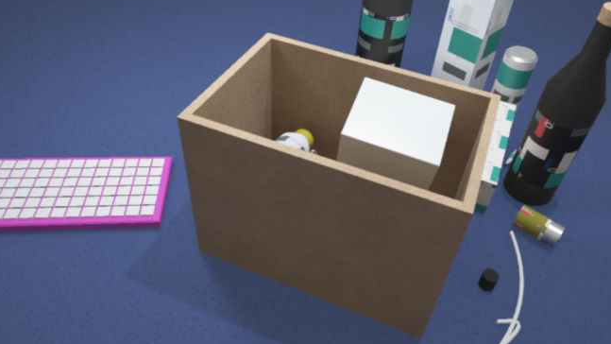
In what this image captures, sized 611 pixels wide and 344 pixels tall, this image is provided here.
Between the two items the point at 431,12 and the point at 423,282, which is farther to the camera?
the point at 431,12

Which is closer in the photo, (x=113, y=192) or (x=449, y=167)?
(x=449, y=167)

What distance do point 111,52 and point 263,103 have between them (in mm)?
484

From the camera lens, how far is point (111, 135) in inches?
31.97

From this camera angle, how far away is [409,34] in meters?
1.112

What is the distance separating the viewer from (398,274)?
51.7cm

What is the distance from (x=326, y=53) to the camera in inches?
23.89

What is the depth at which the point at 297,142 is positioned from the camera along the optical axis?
638 millimetres

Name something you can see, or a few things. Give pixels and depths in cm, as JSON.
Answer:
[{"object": "keyboard", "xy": [35, 194], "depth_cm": 69.1}, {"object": "box", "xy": [396, 133], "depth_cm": 50.1}, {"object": "cap", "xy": [488, 280], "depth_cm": 61.1}, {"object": "battery", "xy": [538, 226], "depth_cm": 67.1}]

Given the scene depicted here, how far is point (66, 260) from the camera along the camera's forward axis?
0.636m

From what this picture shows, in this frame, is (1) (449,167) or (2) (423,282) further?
(1) (449,167)

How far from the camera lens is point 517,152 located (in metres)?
0.720

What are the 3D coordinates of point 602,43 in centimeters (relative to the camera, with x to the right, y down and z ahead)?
(35.7, -15.3, 57.3)

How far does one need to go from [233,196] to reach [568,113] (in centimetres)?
43.7

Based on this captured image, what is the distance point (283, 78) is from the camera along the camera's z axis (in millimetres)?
660

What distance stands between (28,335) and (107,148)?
31.4cm

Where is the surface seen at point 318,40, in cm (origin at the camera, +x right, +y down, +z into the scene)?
(2.9, -28.8, 107.2)

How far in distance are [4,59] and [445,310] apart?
2.983 ft
